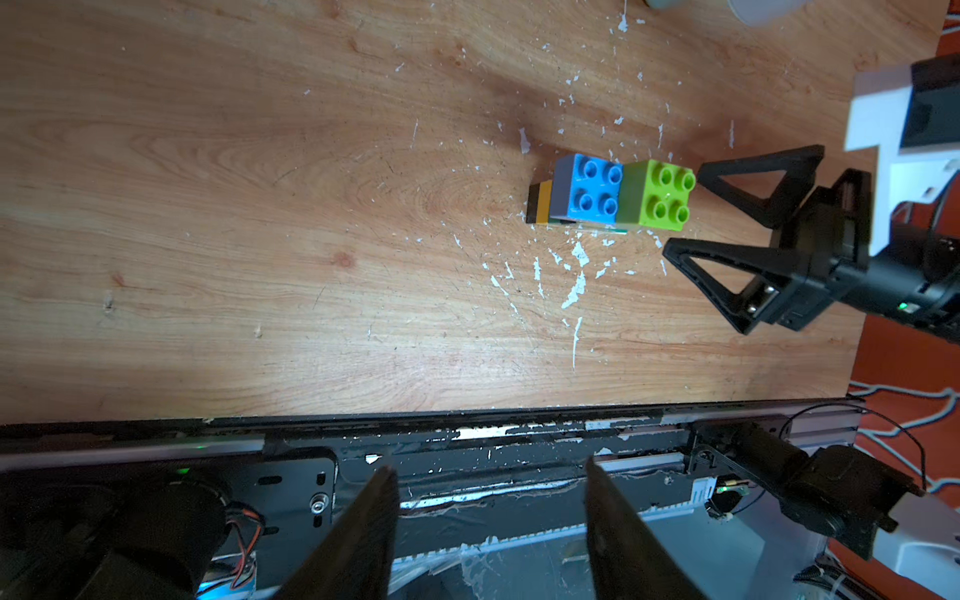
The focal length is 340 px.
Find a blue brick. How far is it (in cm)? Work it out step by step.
Pixel: (588, 178)
Opposite edges: (553, 184), (618, 193)
Apparent size = √((618 − 553)² + (193 − 184)²) = 66 px
Physical size ≈ 3.7 cm
Depth = focal length × physical size ÷ apparent size = 340 × 3.7 ÷ 66 = 19.1 cm
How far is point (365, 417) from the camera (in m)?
0.299
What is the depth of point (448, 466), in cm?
31.3
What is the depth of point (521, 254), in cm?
30.3
